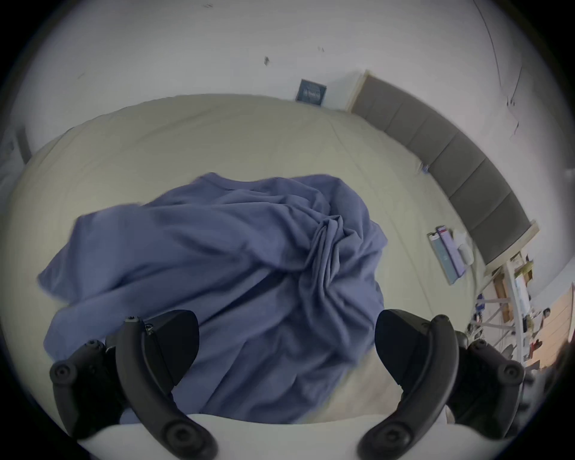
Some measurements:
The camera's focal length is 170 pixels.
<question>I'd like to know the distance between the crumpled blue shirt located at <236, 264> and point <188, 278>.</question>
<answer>5.5 centimetres</answer>
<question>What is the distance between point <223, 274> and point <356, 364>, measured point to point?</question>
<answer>18.8 centimetres</answer>
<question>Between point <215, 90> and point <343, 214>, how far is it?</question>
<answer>89.9 centimetres</answer>
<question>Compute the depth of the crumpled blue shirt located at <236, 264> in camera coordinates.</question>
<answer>17.7 centimetres</answer>
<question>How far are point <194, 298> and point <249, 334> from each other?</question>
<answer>6.6 centimetres</answer>
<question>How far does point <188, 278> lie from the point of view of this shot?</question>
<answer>15.4 centimetres</answer>
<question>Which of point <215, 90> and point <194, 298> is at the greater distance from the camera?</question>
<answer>point <215, 90></answer>
